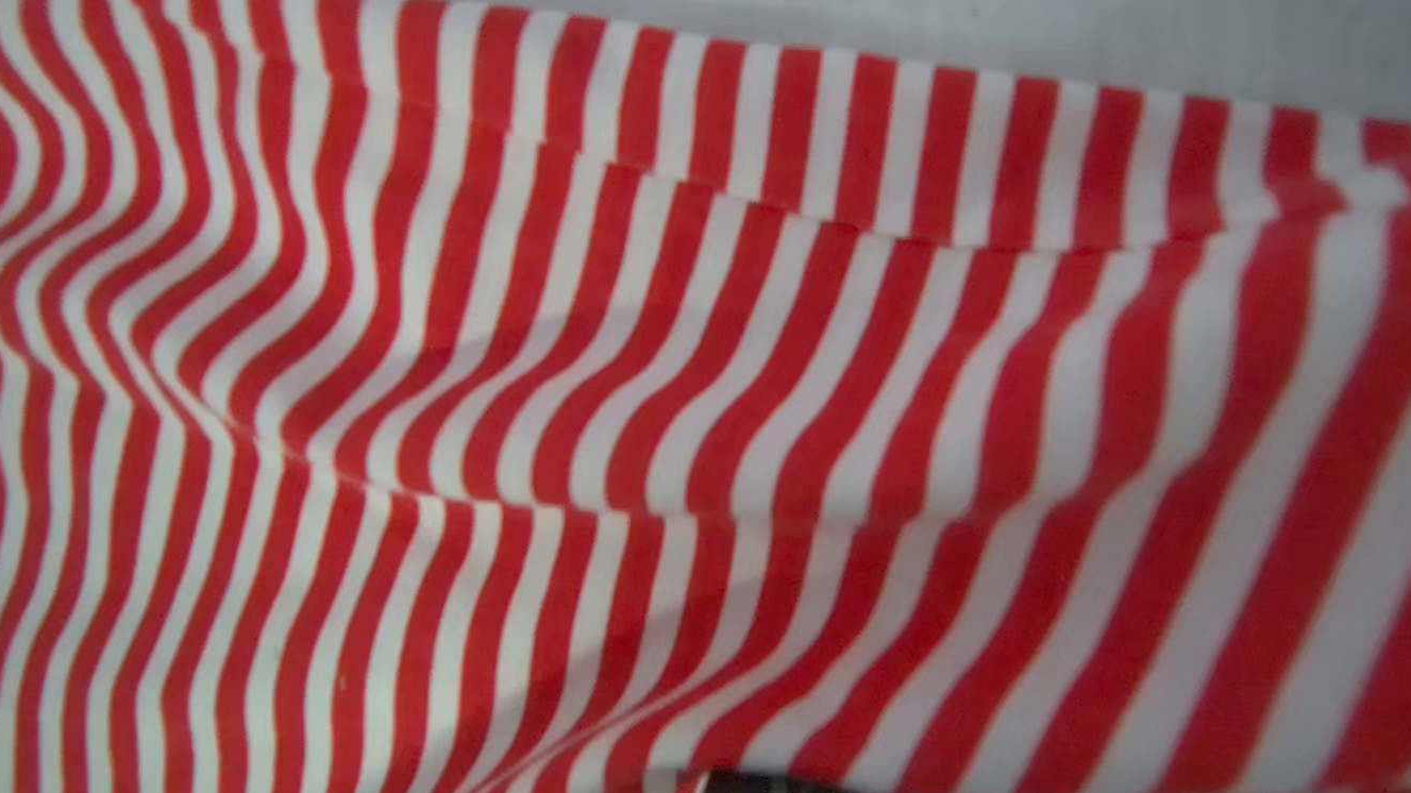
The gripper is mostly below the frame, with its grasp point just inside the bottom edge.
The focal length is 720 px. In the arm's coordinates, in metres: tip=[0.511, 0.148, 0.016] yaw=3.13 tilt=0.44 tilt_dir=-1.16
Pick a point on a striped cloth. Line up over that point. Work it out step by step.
Striped cloth: at (440, 421)
Spot straight below the gripper: (783, 737)
Offset right in the image ≈ -0.052 m
Offset up in the image ≈ 0.040 m
Image right, in the arm's axes = (cos(yaw), sin(yaw)) = (cos(3.13), sin(3.13)) = (-1.000, 0.012)
Image up, in the arm's axes = (-sin(yaw), cos(yaw)) = (-0.012, -1.000)
Move = offset right * image right + offset up * image up = -0.052 * (-1.000, 0.012) + 0.040 * (-0.012, -1.000) = (0.052, -0.041) m
Goal = tip + move = (0.511, 0.148) + (0.052, -0.041) = (0.563, 0.107) m
Length of the move = sqrt(0.052^2 + (-0.041)^2) = 0.066 m
Lined up to begin with (within 0.02 m)? 0.066 >= 0.02, so no
